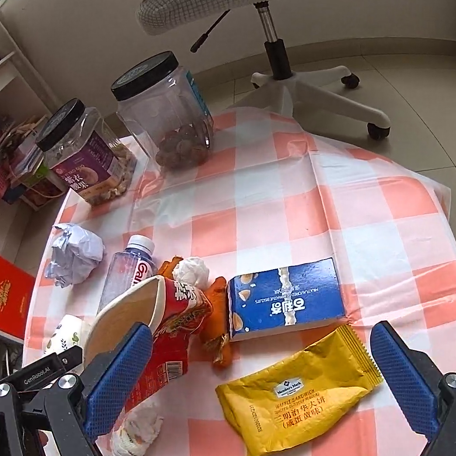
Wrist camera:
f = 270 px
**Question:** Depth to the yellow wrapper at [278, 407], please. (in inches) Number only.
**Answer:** 7.4

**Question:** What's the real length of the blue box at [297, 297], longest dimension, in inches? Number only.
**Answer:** 3.7

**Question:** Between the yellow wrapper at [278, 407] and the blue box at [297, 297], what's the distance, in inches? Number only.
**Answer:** 3.6

